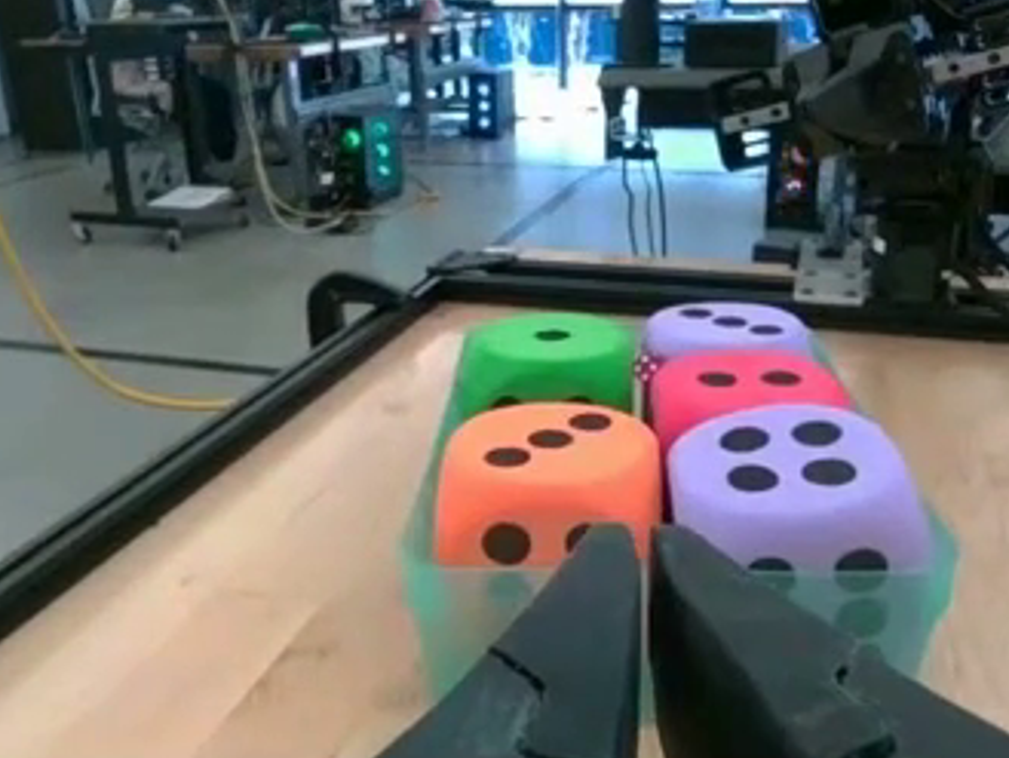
Can you estimate how wide the purple die near column 792, row 486 actually is? Tell me briefly. -> Roughly 80 millimetres.
which is deeper the red die near column 709, row 385 or the purple die near column 792, row 486
Answer in a sentence. -> The red die is more distant.
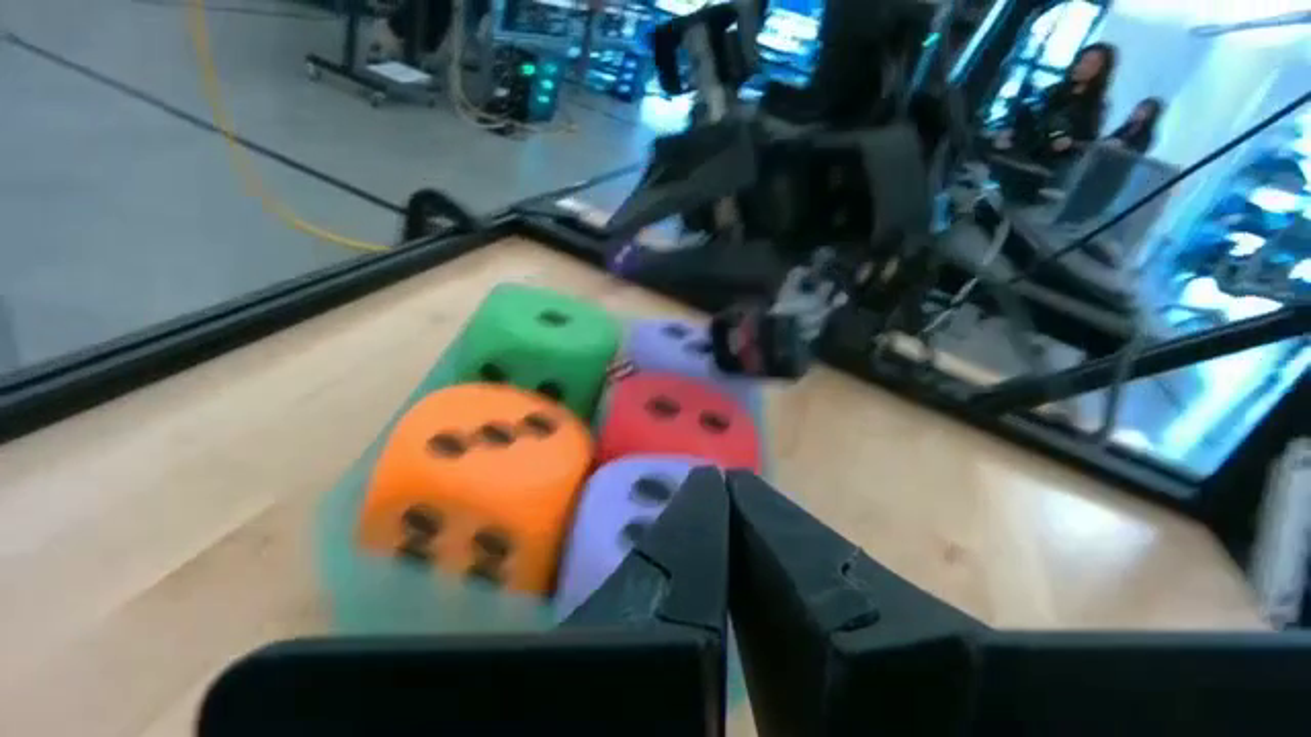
which is deeper the red die near column 670, row 418 or the purple die near column 629, row 488
Answer in a sentence. -> The red die is more distant.
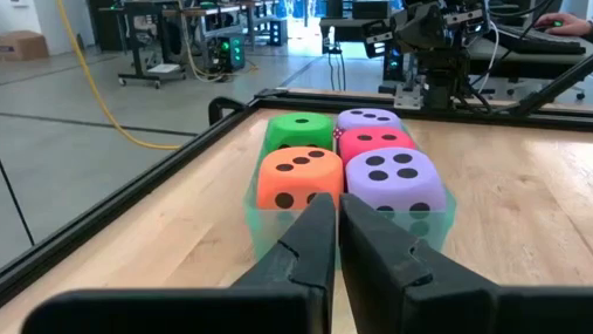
which is deeper the red die near column 364, row 140 or the purple die near column 393, row 178
Answer in a sentence. -> The red die is more distant.
